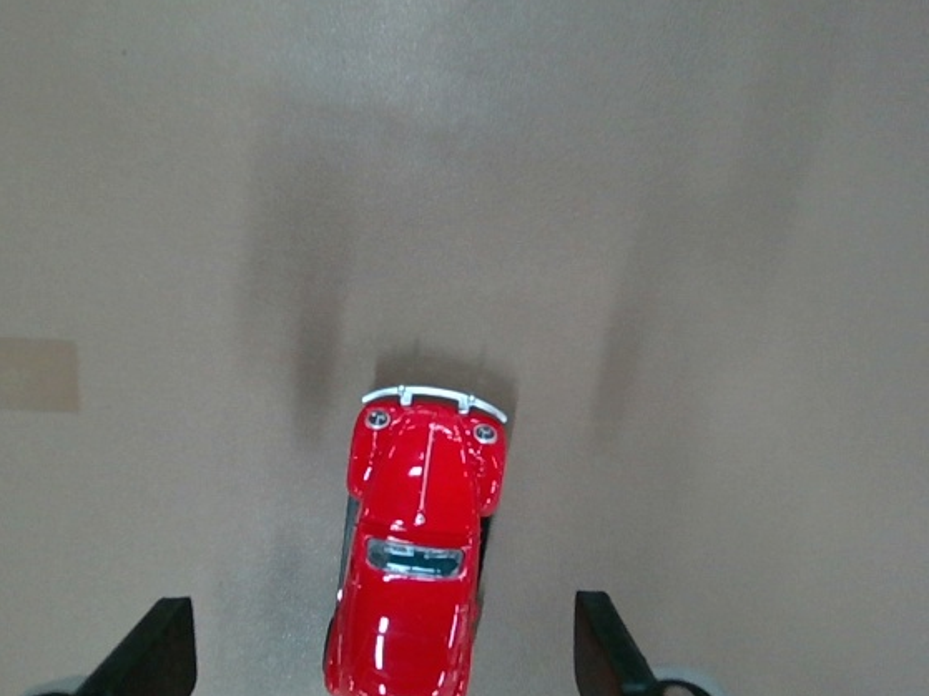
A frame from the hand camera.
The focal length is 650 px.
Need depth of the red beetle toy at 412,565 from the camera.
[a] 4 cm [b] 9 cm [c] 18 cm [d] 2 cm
c
